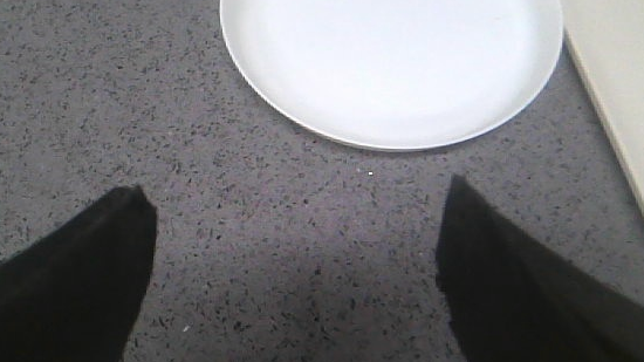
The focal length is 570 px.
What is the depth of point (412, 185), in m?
0.28
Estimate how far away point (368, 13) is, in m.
0.34
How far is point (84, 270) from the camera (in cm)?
9.0
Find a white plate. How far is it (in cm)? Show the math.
Position in the image: (391, 19)
Edge pixels: (221, 19), (561, 19)
Apparent size = 561 − 221 = 340 px
Real size ≈ 18.2 cm
Distance = focal length × real size ÷ apparent size = 570 × 18.2 ÷ 340 = 30.5 cm
